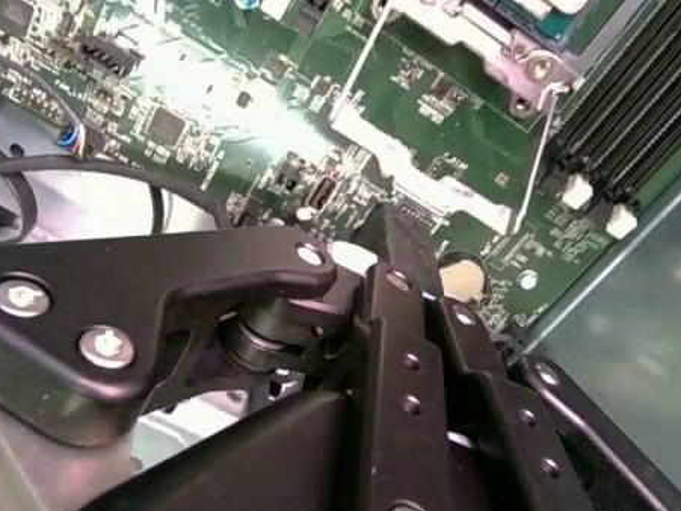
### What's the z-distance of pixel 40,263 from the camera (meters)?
Pixel 40,263 sits about 0.079 meters away.

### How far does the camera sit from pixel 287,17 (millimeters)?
182 millimeters, roughly.

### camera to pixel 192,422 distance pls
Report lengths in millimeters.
The camera is 173 millimeters from pixel 192,422.

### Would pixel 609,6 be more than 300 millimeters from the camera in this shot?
Nope.

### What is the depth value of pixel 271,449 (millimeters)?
Somewhere near 75 millimeters.

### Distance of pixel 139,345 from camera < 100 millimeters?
Yep.

